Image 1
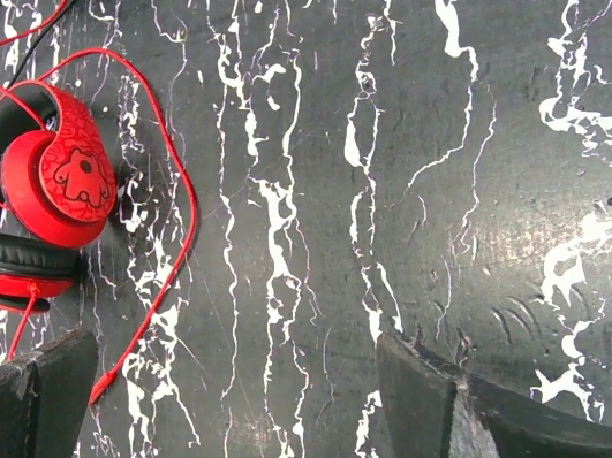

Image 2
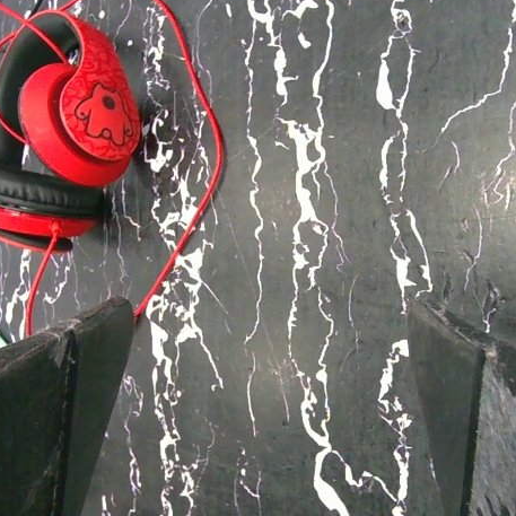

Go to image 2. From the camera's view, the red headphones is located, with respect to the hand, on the left.
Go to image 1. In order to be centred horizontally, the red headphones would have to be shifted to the right.
